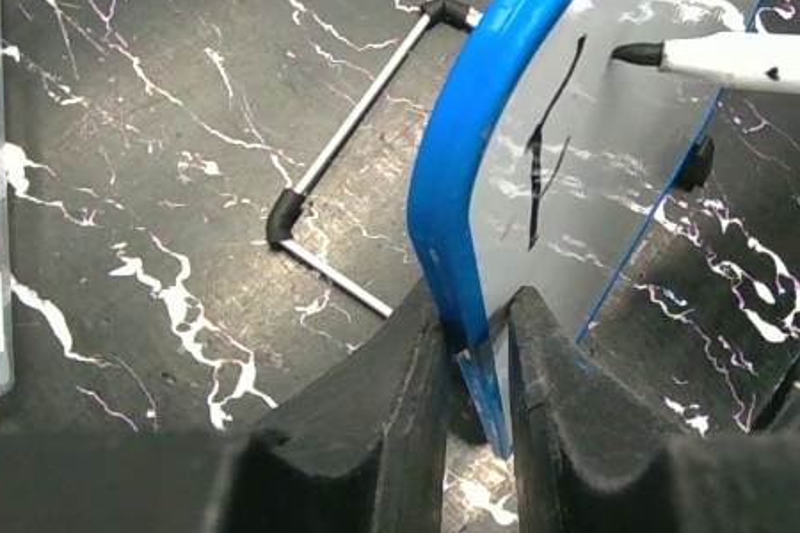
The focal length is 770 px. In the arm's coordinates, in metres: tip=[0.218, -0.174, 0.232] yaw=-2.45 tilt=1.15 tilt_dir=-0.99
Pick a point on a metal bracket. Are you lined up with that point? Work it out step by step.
Metal bracket: pixel (448, 13)
Spot straight below the gripper: (476, 294)
Gap right in the image ≈ 0.034 m (measured parallel to the ground, though from here the point appears left of the landing spot)
Gap up in the image ≈ 0.179 m
Image right, in the arm's axes = (cos(yaw), sin(yaw)) = (cos(-2.45), sin(-2.45)) = (-0.770, -0.638)
Image up, in the arm's axes = (-sin(yaw), cos(yaw)) = (0.638, -0.770)
Move = gap right × image right + gap up × image up = 0.034 × (-0.770, -0.638) + 0.179 × (0.638, -0.770) = (0.088, -0.160) m
Goal = tip + move = (0.218, -0.174) + (0.088, -0.160) = (0.306, -0.334) m
Distance to move = √(0.088² + (-0.160)²) = 0.183 m
Lined up (within 0.02 m)? 0.183 ≥ 0.02, so no
